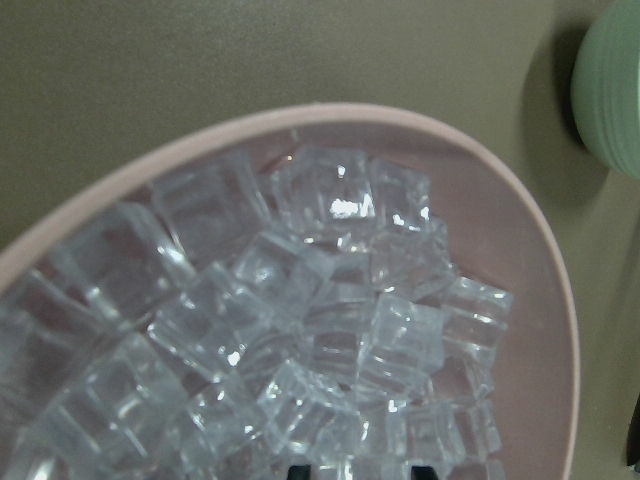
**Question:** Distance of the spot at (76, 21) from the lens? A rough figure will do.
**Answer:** 0.15 m

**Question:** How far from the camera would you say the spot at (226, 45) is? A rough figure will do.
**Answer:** 0.18 m

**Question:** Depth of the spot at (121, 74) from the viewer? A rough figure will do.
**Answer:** 0.16 m

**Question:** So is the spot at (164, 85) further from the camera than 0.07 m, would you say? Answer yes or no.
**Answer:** yes

